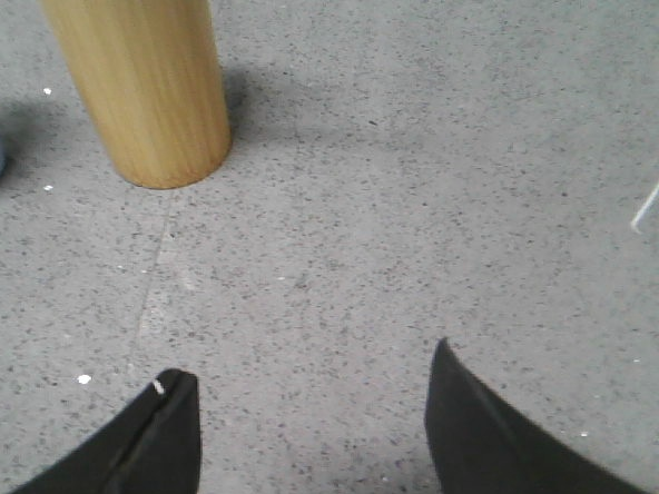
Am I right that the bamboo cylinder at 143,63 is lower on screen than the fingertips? No.
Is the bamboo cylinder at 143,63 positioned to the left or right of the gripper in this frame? From what I can see, left.
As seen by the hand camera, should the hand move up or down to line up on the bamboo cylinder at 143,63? Up, in the image.
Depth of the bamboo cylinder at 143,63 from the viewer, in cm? Roughly 26.6 centimetres.
